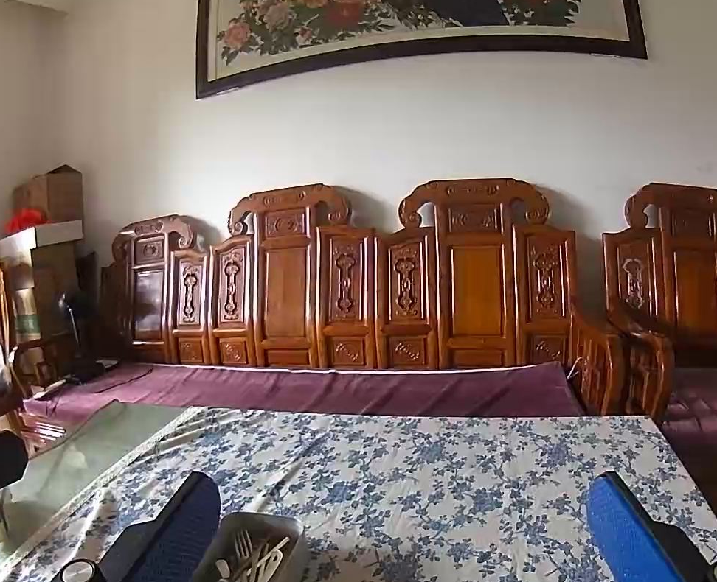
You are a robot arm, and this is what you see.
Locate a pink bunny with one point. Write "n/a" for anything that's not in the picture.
n/a
